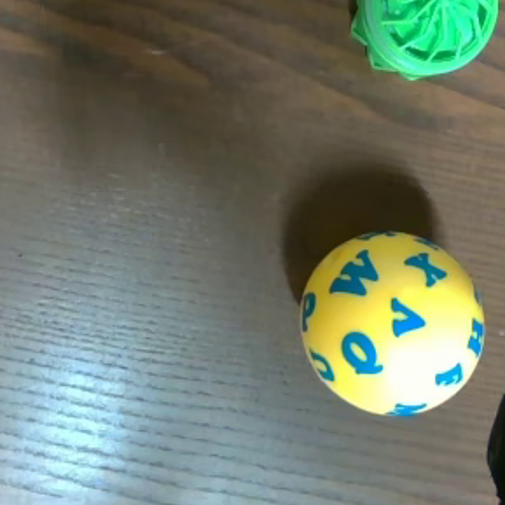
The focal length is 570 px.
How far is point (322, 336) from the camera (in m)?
0.20
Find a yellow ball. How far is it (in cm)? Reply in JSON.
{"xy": [392, 310], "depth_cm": 18.2}
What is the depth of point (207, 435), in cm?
24.3
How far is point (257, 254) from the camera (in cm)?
23.7
